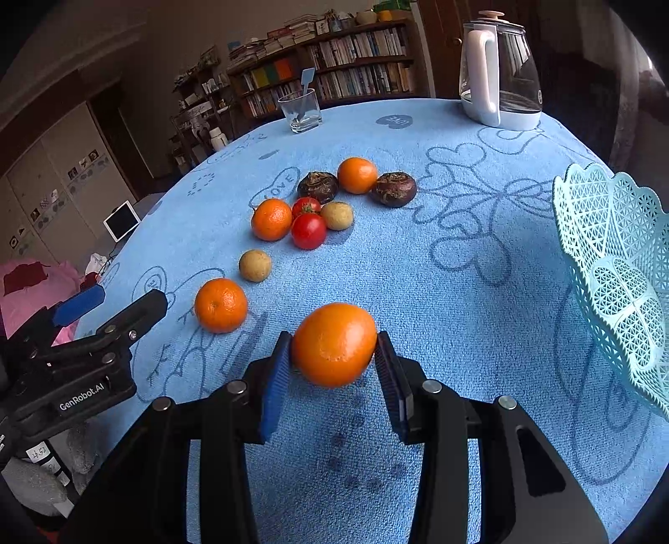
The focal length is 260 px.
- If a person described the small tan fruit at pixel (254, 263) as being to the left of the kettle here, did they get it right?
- Yes
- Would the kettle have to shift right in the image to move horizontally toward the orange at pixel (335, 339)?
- No
